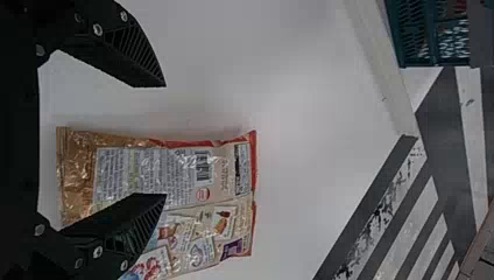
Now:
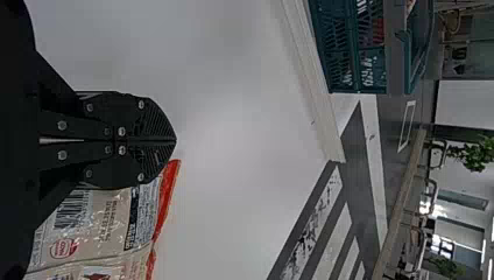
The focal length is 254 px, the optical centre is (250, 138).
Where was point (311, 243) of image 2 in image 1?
[388, 216]
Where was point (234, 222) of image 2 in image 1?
[308, 189]
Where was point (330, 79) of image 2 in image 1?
[403, 55]
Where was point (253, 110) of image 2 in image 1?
[323, 93]
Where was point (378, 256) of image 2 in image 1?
[473, 237]
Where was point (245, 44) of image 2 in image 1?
[315, 37]
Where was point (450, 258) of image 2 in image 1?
out of view
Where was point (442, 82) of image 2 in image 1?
out of view
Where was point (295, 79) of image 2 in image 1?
[364, 60]
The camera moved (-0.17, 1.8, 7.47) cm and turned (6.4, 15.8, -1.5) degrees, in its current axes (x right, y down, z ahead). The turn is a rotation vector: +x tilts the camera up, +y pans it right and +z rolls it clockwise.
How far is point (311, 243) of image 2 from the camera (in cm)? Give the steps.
Match in image 1: (388, 216)
Lens distortion: small
Corrected for the turn = (388, 216) rotated by (-6.4, -15.8, 1.5) degrees = (309, 241)
Shift in x = 309 - 311 = -2 px, too small to triangulate
Estimated depth ≈ 253.1 cm
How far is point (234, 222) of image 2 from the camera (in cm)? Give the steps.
Match in image 1: (308, 189)
Lens distortion: small
Corrected for the turn = (308, 189) rotated by (-6.4, -15.8, 1.5) degrees = (236, 218)
Shift in y = 218 - 222 = -4 px, too small to triangulate
Estimated depth ≈ 38.6 cm
